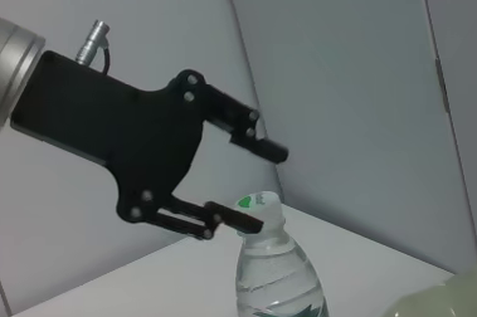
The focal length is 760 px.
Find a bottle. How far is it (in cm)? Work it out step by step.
Pixel: (281, 297)
Edge pixels: (236, 292), (316, 275)
Apparent span = √((316 − 236)² + (292 − 275)²) = 82 px
Actual span ≈ 5.4 cm
Distance = focal length × actual span ÷ apparent span = 760 × 5.4 ÷ 82 = 50.0 cm
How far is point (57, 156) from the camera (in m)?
0.868
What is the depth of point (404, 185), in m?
0.731
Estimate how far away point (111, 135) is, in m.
0.397
